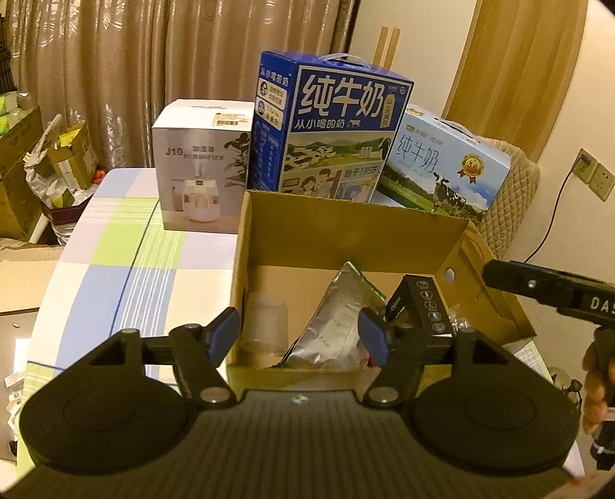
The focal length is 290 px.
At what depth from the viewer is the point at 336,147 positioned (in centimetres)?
39.5

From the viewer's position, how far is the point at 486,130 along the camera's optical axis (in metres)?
0.615

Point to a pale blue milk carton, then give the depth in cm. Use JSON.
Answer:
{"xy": [442, 165], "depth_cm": 51.2}

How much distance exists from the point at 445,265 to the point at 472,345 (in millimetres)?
407

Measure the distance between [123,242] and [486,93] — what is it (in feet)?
2.808

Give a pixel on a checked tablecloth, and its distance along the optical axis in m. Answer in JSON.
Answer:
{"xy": [115, 269], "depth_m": 0.354}

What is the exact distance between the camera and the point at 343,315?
320 millimetres

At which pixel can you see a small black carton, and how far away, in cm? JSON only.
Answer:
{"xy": [427, 303], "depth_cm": 31.2}

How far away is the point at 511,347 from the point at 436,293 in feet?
0.400

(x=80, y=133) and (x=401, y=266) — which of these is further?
(x=80, y=133)

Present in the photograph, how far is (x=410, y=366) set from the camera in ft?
0.235

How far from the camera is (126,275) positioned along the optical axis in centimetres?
35.3

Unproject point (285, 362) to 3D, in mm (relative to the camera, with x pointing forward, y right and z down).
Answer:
(268, -14, 119)

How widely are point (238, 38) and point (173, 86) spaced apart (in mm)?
370

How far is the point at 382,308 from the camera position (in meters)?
0.374

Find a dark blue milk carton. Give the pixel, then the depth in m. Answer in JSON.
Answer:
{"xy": [334, 131], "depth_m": 0.371}

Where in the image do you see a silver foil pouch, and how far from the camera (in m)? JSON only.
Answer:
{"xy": [338, 319], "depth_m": 0.313}

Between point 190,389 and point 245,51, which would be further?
point 245,51

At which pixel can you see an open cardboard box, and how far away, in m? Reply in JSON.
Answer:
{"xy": [346, 238], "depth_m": 0.389}

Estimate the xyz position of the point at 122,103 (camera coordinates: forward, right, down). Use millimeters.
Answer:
(1100, -880, -692)

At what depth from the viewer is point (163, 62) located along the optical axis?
994mm

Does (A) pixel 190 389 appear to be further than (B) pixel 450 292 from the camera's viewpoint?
No

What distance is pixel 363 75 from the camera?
1.072 ft
